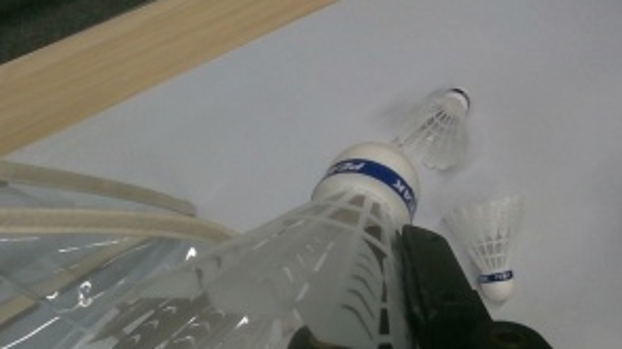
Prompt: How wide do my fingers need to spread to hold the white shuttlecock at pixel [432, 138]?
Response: 52 millimeters.

